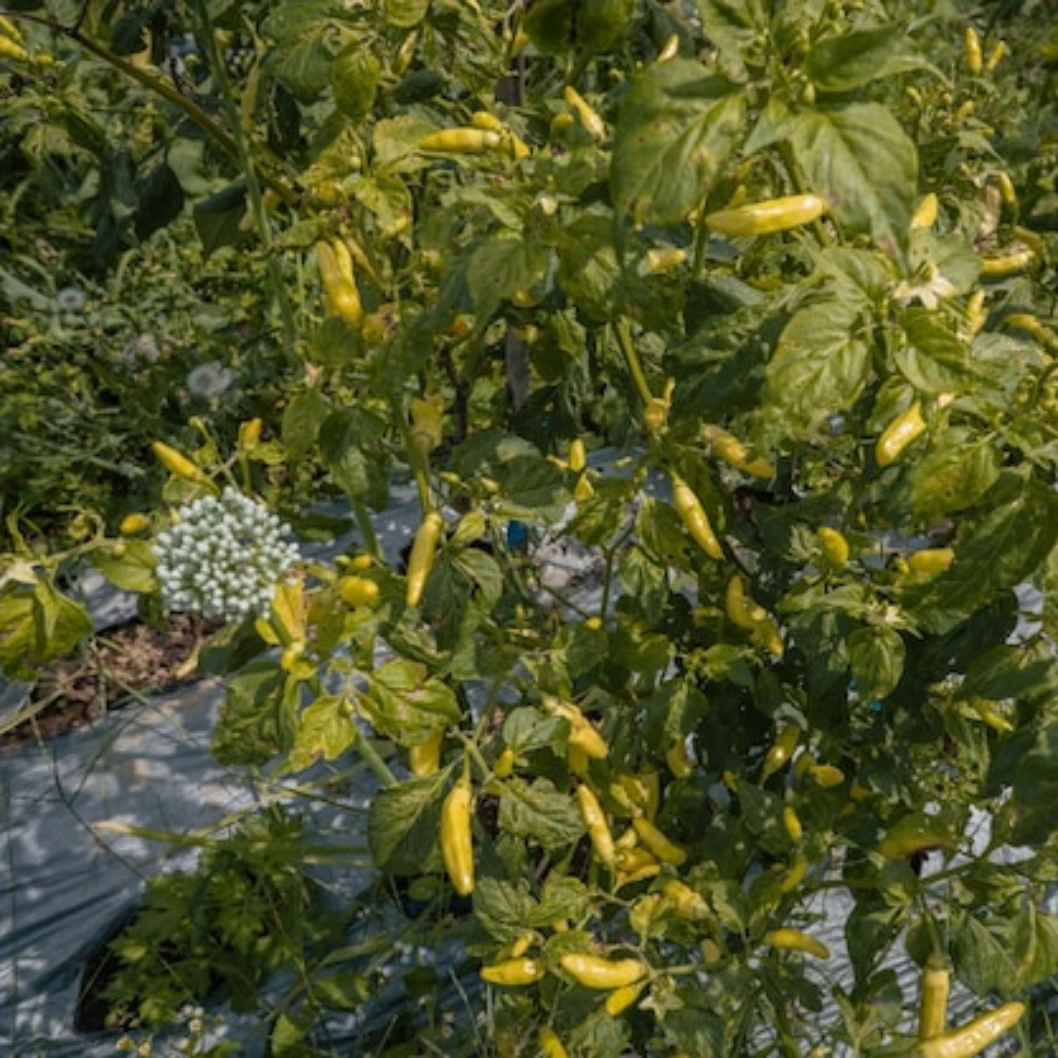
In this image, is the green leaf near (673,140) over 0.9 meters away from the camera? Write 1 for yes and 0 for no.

0

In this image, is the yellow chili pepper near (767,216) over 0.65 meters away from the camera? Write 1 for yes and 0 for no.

0

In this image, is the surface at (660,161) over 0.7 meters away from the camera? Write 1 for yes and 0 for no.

0

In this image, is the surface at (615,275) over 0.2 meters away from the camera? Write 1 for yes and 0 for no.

1

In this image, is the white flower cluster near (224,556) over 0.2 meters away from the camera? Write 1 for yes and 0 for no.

1

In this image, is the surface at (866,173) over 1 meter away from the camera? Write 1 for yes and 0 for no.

0

